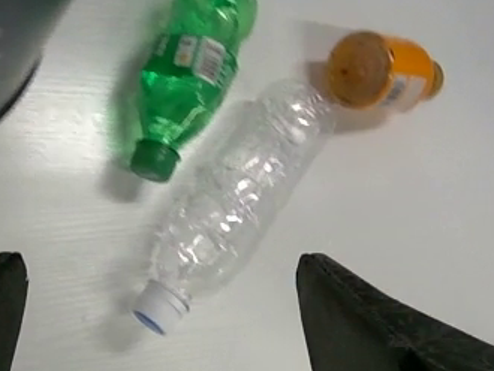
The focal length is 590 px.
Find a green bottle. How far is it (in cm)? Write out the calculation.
Position in the image: (189, 71)
Endpoints: (151, 57), (226, 90)
Apparent size = sqrt((226 - 151)^2 + (90 - 57)^2) = 82 px
Physical size: about 5.5 cm
Distance from the camera = focal length * physical size / apparent size = 590 * 5.5 / 82 = 39.6 cm
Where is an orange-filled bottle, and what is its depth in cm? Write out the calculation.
Position in the image: (376, 71)
Endpoints: (382, 106), (385, 36)
Apparent size = sqrt((385 - 382)^2 + (106 - 36)^2) = 70 px
Physical size: about 5.4 cm
Distance from the camera = focal length * physical size / apparent size = 590 * 5.4 / 70 = 45.5 cm
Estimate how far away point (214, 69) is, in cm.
38.9
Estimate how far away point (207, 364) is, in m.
0.423
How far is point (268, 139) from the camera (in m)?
0.471
